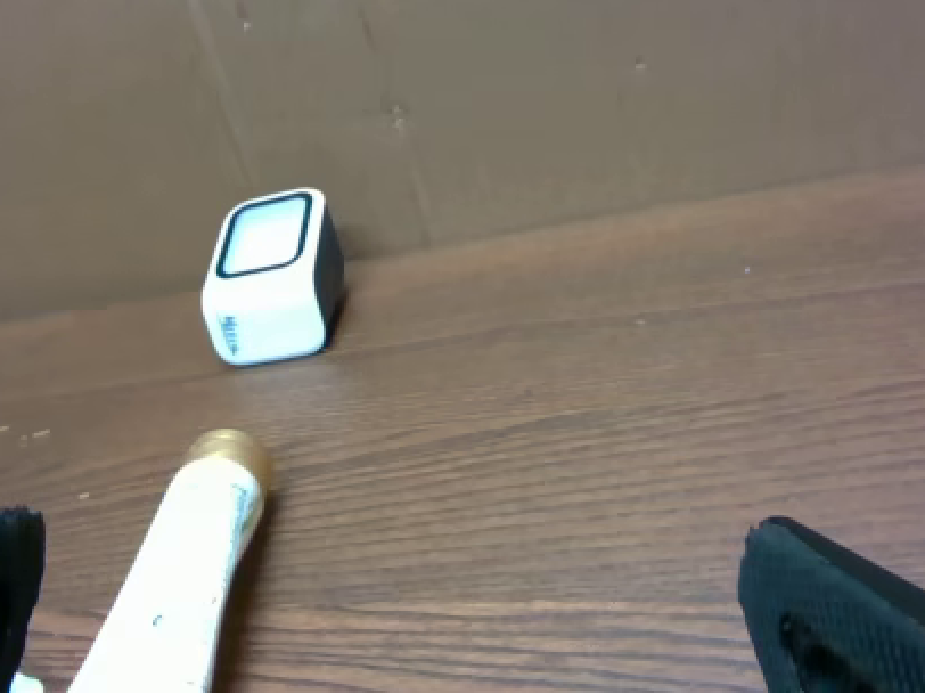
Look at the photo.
How far should the end effector advance along its axis to be level with the tube at pixel x=153, y=650 (metres)? Return JSON.

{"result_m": 0.130}

Move the jaws to point at the tube at pixel x=153, y=650: how far each way (metres)? Return JSON. Use signs: + is right and up.

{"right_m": -0.095, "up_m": -0.182}

